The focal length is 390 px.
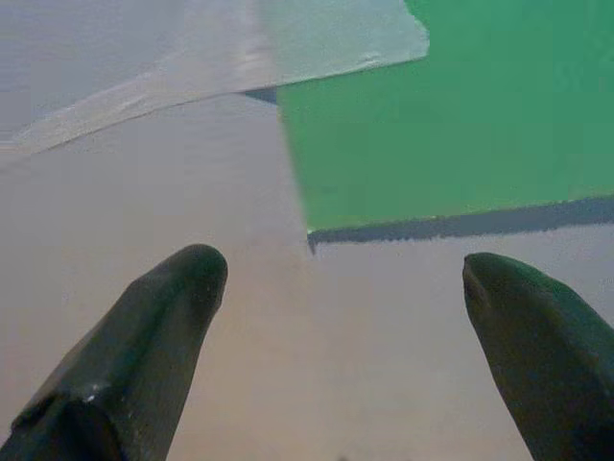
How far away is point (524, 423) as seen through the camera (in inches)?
3.05

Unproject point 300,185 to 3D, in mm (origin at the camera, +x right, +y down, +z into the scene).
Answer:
(-5, -26, 231)

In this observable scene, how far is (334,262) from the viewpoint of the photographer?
0.277 m

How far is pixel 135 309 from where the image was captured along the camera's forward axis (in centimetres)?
6.9

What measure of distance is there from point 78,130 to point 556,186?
27.4 cm

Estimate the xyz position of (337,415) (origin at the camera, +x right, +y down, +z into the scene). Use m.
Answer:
(0.030, 0.206, 0.437)

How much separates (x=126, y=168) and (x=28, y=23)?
0.077 m

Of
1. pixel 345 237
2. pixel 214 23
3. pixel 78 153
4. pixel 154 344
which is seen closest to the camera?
pixel 154 344

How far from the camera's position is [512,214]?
25.3 centimetres

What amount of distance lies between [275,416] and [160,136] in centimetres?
33.9

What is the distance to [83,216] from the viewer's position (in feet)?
0.793

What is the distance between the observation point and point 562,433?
67 millimetres

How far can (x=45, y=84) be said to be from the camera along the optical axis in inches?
7.44

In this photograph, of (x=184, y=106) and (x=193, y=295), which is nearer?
(x=193, y=295)

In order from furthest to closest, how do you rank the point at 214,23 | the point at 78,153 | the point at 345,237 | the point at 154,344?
the point at 345,237 → the point at 78,153 → the point at 214,23 → the point at 154,344

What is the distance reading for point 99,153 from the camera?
214mm

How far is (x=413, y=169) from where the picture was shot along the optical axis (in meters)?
0.225

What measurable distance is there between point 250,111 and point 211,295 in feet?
0.429

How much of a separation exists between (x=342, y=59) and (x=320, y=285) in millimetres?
162

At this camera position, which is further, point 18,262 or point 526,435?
point 18,262

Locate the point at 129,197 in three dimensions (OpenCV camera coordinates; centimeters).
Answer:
(-10.8, -1.9, 23.4)

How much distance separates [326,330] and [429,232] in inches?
4.95
